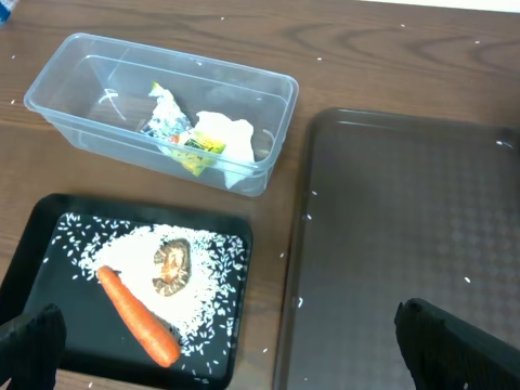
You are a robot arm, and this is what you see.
For this image, determine the depth of the black tray seen at <28, 298>. Answer in cm. A rough figure will do. Reply in plain English.
=> It's about 41 centimeters away.
Left/right offset of the black tray seen at <28, 298> with respect to the end effector in cm? A rough figure will do. Reply in plain English.
=> Roughly 24 centimeters left for the black tray seen at <28, 298>.
